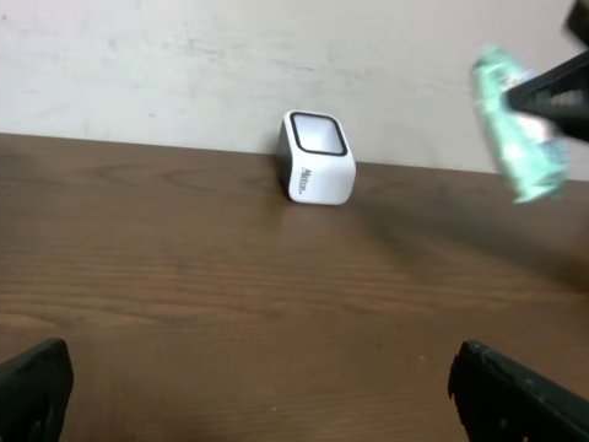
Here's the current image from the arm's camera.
How far is the teal packet @ (530, 154) in front of your fingers, counting only the gripper's forward direction? [centimetres] Leave out the unit.
21.0

What's the sideways correction so the jaws line up with the teal packet @ (530, 154)? [centimetres] Leave out the unit. Positive means right.
+19.7

